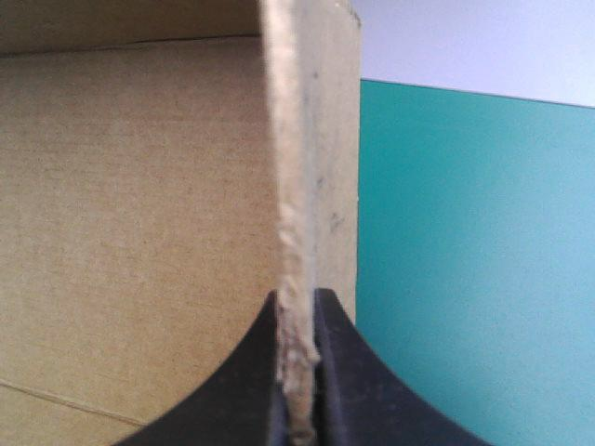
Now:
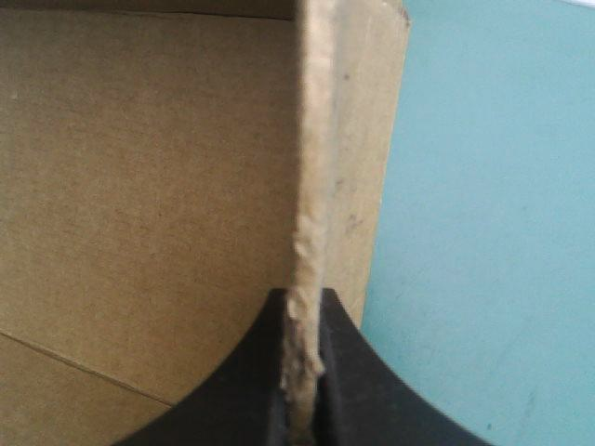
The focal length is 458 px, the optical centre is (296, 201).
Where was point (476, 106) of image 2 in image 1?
[551, 226]
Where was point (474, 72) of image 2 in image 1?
[549, 195]
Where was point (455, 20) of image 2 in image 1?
[529, 152]
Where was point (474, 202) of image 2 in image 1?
[549, 316]
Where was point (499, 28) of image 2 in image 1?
[573, 156]
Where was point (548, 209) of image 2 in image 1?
out of view
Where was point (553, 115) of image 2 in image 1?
out of view
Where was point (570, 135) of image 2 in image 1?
out of view
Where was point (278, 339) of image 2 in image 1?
on the gripper
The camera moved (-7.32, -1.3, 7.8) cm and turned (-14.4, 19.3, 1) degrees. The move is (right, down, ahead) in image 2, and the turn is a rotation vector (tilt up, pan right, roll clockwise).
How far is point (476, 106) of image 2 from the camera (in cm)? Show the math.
Same point in image 1: (551, 226)
Lens distortion: small
Corrected for the turn = (551, 226) rotated by (14.4, -19.3, -1) degrees = (377, 110)
Disparity in x = 377 - 476 = -99 px
Pixels from centre = 377 - 296 = 81 px
Depth = (focal length * move right - pixels from centre * move ahead) / disparity = (458 * (-7.32) - 81 * 7.8) / (-99) = (-3352.56 - 631.8) / (-99) = -3984.36 / (-99) = 40.2 cm
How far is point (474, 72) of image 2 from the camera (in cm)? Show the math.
Same point in image 1: (549, 195)
Lens distortion: small
Corrected for the turn = (549, 195) rotated by (14.4, -19.3, -1) degrees = (377, 81)
Disparity in x = 377 - 474 = -97 px
Pixels from centre = 377 - 296 = 81 px
Depth = (focal length * move right - pixels from centre * move ahead) / disparity = (458 * (-7.32) - 81 * 7.8) / (-97) = (-3352.56 - 631.8) / (-97) = -3984.36 / (-97) = 41.1 cm
